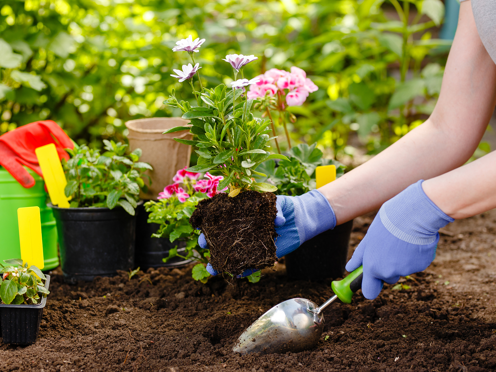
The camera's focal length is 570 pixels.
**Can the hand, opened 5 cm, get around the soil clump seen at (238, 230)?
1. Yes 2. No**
2. No

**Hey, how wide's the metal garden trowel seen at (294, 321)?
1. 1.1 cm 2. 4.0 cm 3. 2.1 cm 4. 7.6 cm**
4. 7.6 cm

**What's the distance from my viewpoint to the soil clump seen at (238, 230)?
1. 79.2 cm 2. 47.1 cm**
1. 79.2 cm

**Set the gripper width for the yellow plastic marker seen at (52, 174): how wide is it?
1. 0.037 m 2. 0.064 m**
1. 0.037 m

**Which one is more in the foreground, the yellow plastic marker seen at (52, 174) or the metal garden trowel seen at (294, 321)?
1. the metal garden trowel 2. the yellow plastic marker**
1. the metal garden trowel

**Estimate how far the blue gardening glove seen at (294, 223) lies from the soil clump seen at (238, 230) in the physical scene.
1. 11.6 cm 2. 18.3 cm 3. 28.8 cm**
1. 11.6 cm

